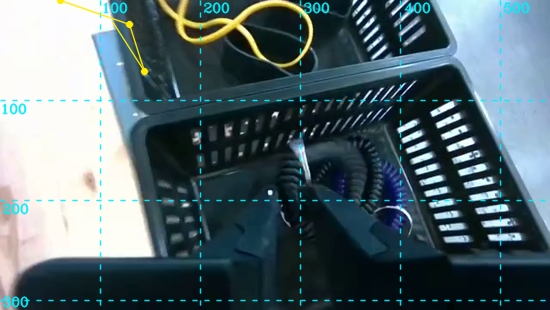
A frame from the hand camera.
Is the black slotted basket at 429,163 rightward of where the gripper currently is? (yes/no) Yes.
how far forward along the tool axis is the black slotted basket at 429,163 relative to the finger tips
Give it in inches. 6.9
